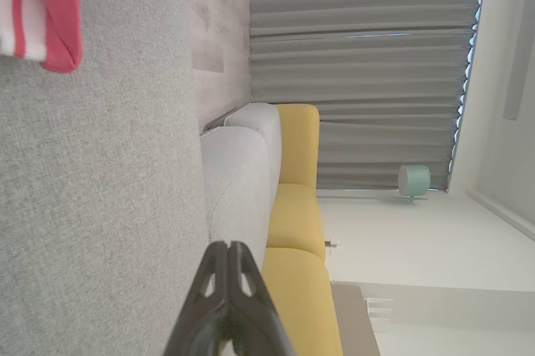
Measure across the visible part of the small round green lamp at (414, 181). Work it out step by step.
Real size ≈ 32.4 cm
Edges: (414, 165), (414, 200)
Apparent size = 200 - 165 = 35 px
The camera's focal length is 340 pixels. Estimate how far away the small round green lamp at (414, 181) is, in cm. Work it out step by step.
Distance = focal length * real size / apparent size = 340 * 32.4 / 35 = 314.7 cm
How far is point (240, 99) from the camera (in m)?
2.89
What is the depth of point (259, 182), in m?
1.19
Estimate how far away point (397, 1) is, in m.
3.04
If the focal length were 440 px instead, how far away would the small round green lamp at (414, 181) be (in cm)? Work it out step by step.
Distance = focal length * real size / apparent size = 440 * 32.4 / 35 = 407.3 cm
